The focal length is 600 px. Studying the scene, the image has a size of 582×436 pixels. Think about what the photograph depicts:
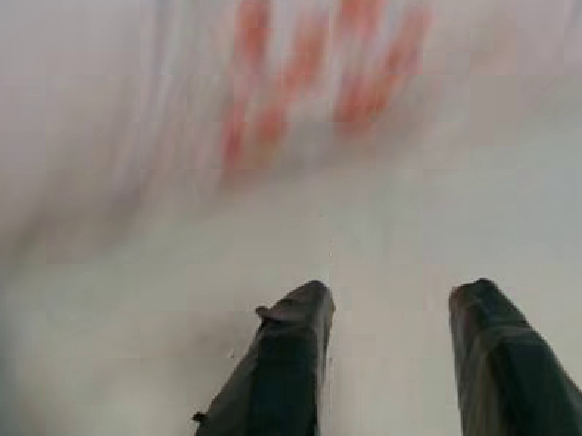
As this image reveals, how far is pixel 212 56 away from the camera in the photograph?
0.388 metres

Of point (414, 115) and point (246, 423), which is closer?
point (246, 423)

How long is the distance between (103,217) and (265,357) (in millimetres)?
383

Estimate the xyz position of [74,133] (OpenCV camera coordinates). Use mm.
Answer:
(-138, -54, 391)

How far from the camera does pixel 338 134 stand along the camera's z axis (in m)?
0.467

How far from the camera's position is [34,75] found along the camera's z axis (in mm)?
363

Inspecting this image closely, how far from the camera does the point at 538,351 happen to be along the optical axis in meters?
0.078

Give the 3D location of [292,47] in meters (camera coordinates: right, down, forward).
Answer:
(0.001, -0.114, 0.403)

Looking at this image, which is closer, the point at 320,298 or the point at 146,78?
the point at 320,298

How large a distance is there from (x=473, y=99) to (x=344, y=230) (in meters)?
0.168

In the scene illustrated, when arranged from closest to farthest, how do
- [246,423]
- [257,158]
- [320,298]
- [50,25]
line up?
[246,423], [320,298], [50,25], [257,158]

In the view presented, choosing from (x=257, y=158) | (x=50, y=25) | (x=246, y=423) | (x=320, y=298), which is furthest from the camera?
(x=257, y=158)

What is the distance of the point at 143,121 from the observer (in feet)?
1.315

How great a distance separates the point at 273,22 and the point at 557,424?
14.11 inches

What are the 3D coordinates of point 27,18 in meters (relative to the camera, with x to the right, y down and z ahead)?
(-0.149, -0.113, 0.348)

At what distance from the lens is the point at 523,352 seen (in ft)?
0.255

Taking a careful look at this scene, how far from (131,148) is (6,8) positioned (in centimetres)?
11.0

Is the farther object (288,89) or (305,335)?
(288,89)

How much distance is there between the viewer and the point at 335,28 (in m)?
0.405

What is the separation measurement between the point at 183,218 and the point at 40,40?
146 millimetres

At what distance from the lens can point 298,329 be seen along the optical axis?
0.085 meters

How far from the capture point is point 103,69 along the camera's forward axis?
1.215 ft

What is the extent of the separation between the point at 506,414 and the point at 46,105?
36.3 cm
